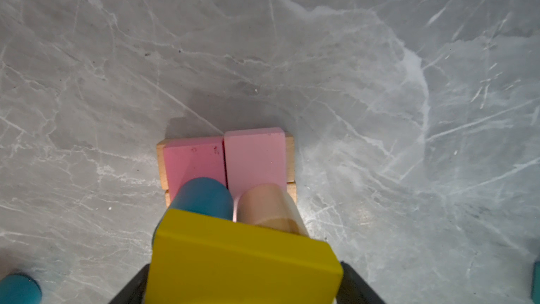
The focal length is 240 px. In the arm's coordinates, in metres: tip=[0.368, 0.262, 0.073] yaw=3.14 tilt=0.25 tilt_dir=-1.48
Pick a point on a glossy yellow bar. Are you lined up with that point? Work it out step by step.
Glossy yellow bar: pixel (242, 276)
Spot straight below the gripper: (243, 276)
Offset right in the picture ≈ 0.000 m
Offset up in the picture ≈ 0.015 m
Picture right, in the arm's axes = (cos(yaw), sin(yaw)) = (cos(3.14), sin(3.14)) = (-1.000, 0.002)
Picture up, in the arm's axes = (-sin(yaw), cos(yaw)) = (-0.002, -1.000)
Move = offset right · picture right + offset up · picture up = 0.000 · (-1.000, 0.002) + 0.015 · (-0.002, -1.000) = (0.000, -0.015) m
Target = tip + move = (0.368, 0.262) + (0.000, -0.015) = (0.368, 0.247) m
Distance to move = √(0.000² + (-0.015)²) = 0.015 m
Lined up (within 0.02 m)? 0.015 < 0.02, so yes
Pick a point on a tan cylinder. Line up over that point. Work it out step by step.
Tan cylinder: pixel (267, 206)
Spot straight below the gripper: (243, 276)
Offset right in the picture ≈ 0.009 m
Offset up in the picture ≈ 0.025 m
Picture right, in the arm's axes = (cos(yaw), sin(yaw)) = (cos(3.14), sin(3.14)) = (-1.000, 0.002)
Picture up, in the arm's axes = (-sin(yaw), cos(yaw)) = (-0.002, -1.000)
Move = offset right · picture right + offset up · picture up = 0.009 · (-1.000, 0.002) + 0.025 · (-0.002, -1.000) = (-0.009, -0.025) m
Target = tip + move = (0.368, 0.262) + (-0.009, -0.025) = (0.359, 0.237) m
Distance to move = √((-0.009)² + (-0.025)²) = 0.027 m
Already lined up (within 0.02 m)? 0.027 ≥ 0.02, so no
